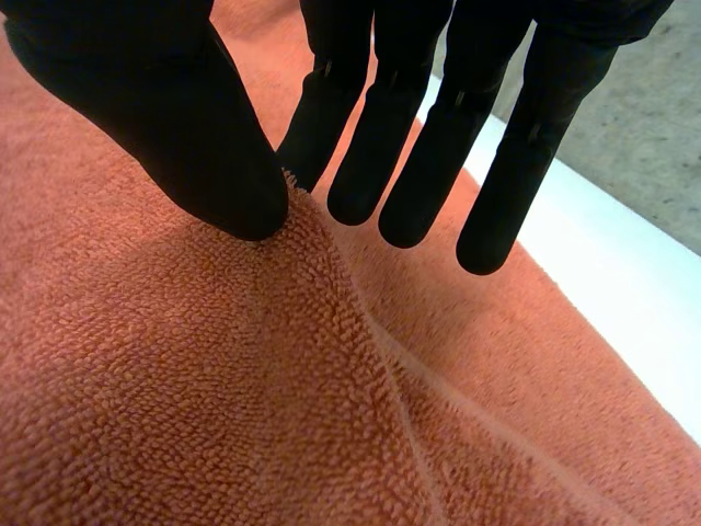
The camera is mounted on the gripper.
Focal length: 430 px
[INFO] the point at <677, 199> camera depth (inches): 17.3
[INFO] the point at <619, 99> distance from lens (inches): 17.7
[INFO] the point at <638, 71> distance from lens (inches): 17.0
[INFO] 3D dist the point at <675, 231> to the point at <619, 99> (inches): 5.9
